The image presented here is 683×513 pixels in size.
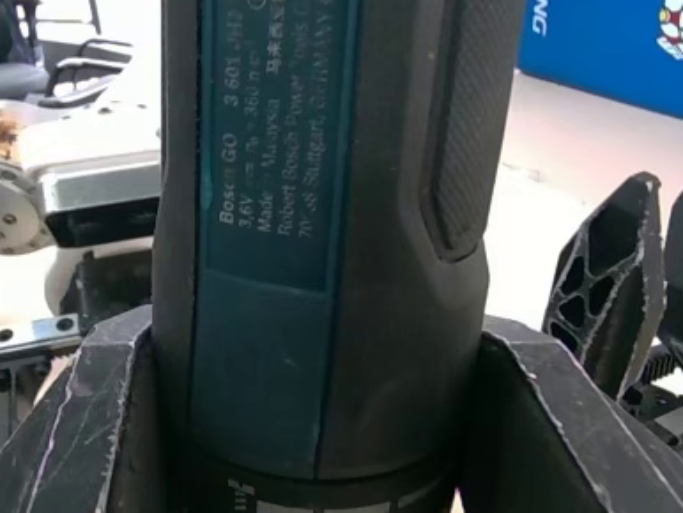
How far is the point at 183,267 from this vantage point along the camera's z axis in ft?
0.222

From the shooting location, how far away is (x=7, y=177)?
259 millimetres

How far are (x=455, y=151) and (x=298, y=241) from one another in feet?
0.053

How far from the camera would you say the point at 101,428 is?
2.42 inches

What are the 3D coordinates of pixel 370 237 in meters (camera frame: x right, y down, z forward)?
(0.002, -0.002, 0.063)

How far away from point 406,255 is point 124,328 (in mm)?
36

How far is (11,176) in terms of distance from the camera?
258mm

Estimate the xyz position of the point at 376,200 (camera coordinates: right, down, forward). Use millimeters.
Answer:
(3, -5, 62)

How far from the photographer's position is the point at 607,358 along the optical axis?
0.175m

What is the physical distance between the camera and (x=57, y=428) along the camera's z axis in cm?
6.2

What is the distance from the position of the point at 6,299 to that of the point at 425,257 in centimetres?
35.8

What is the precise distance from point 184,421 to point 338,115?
0.123 ft

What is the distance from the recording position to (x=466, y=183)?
6.5 centimetres

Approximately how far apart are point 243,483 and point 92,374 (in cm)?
2.0

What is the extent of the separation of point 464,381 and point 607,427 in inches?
0.60

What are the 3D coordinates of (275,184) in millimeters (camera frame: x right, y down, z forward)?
(-6, -6, 62)

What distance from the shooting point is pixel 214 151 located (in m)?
0.063

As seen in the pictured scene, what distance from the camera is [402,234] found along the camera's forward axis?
64 millimetres
